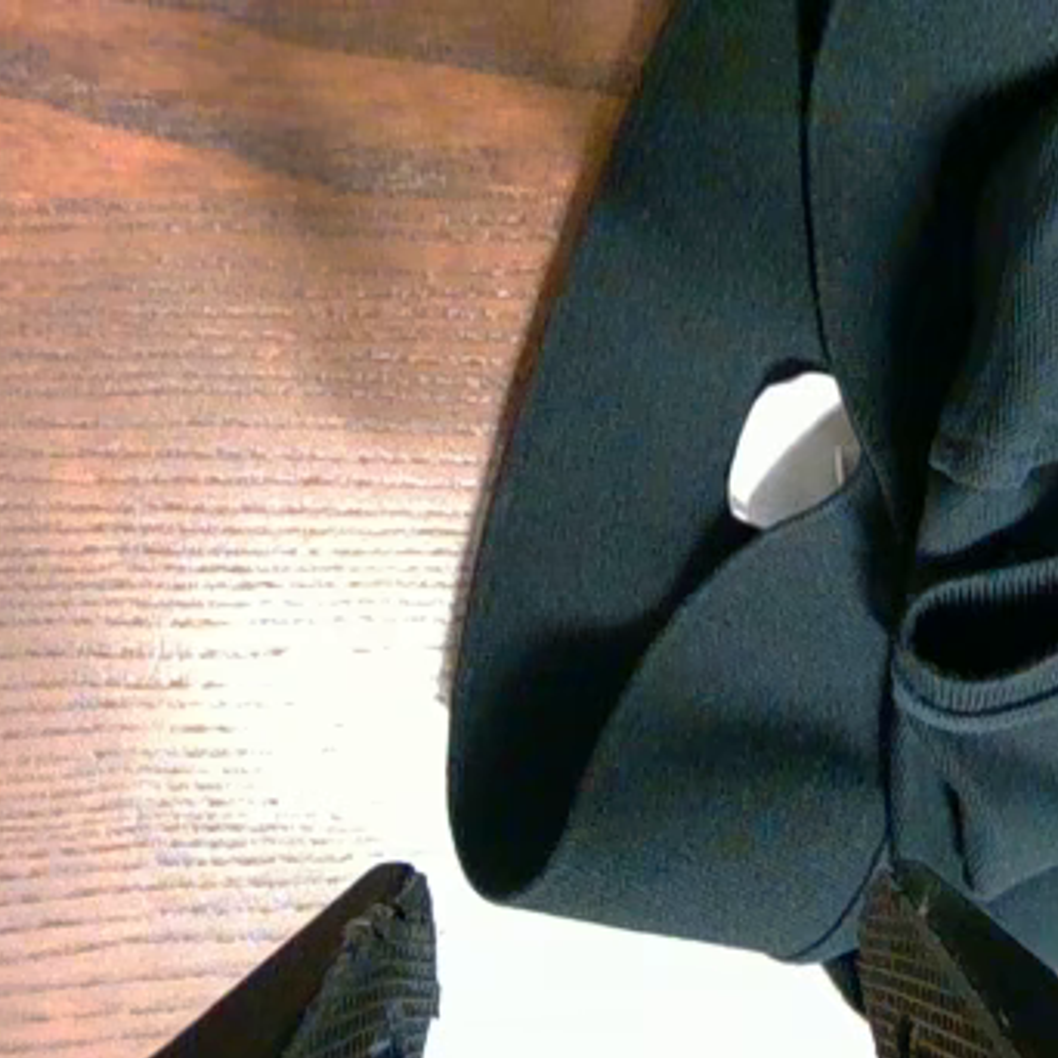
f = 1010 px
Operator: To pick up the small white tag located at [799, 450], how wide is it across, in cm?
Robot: 2.2 centimetres, roughly.
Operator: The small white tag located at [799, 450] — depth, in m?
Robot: Looks like 0.174 metres.
